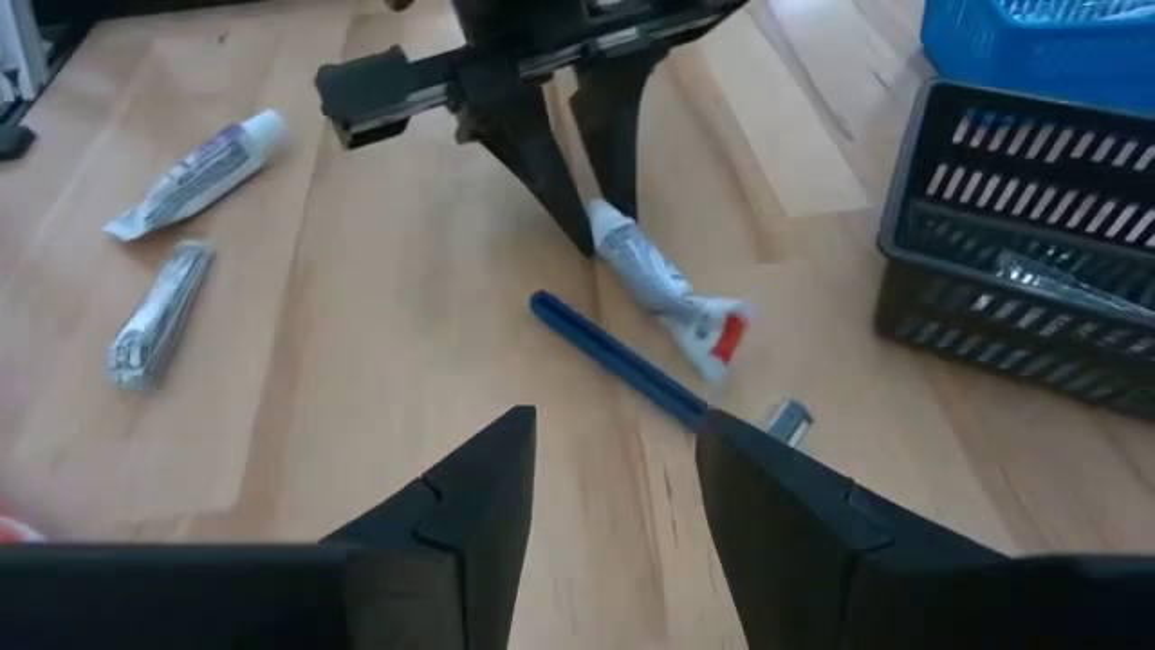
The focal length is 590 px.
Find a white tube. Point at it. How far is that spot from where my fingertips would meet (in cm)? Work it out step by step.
Where the fingertips would meet: pixel (630, 429), depth: about 10.9 cm
White tube: pixel (235, 154), depth: about 29.8 cm
Forward = object depth - fingertip depth = 29.8 - 10.9 = 18.9 cm
Right of the fingertips: about -18.3 cm
Down from the fingertips: about -10.8 cm
Distance = sqrt(forward^2 + right^2 + down^2) = sqrt(18.9^2 + (-18.3)^2 + (-10.8)^2) = 28.4 cm
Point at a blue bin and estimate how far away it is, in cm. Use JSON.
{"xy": [1053, 47], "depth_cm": 26.2}
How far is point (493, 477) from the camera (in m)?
0.074
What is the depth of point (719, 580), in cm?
17.7
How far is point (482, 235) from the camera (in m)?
0.274
